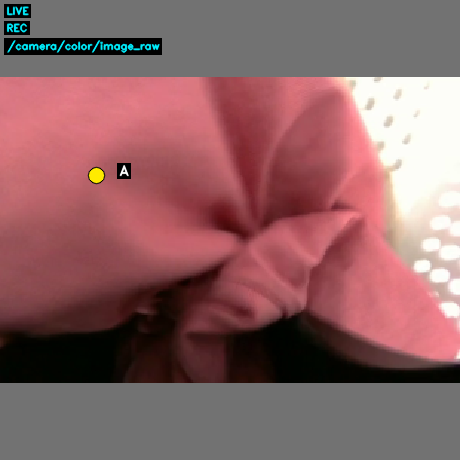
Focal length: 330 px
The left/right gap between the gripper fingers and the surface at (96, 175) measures 0.024 meters to the left.
